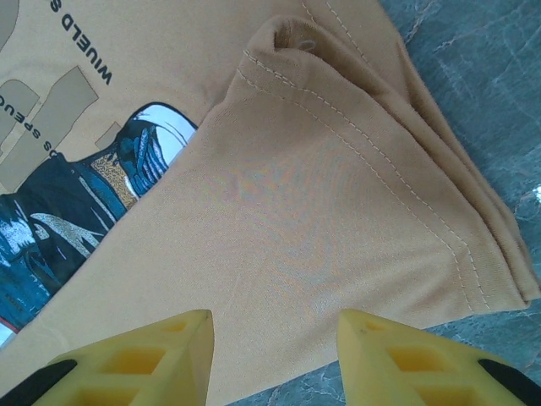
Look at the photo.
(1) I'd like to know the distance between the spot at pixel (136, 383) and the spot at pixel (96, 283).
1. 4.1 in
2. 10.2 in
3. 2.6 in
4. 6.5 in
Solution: 4.
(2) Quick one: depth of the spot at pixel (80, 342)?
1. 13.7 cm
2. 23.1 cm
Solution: 2.
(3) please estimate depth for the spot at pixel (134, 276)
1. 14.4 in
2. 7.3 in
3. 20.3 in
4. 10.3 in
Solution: 2.
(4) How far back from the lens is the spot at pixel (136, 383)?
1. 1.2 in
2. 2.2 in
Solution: 2.
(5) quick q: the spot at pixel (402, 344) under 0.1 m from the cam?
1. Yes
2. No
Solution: 1.
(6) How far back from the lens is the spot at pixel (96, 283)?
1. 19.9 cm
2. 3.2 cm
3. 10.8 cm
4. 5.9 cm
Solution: 1.
